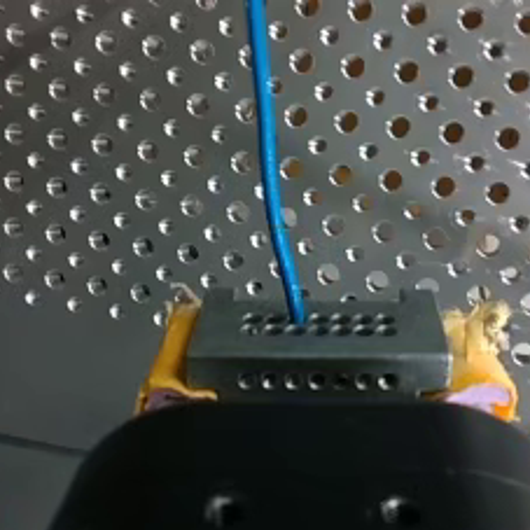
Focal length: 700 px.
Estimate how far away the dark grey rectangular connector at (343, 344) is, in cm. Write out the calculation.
Real size ≈ 4.1 cm
Edge pixels: (190, 344), (444, 344)
Apparent size = 444 − 190 = 254 px
Depth = focal length × real size / apparent size = 700 × 4.1 / 254 = 11.3 cm
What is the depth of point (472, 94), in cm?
25.6
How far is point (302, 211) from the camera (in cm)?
27.8
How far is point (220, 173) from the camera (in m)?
0.282
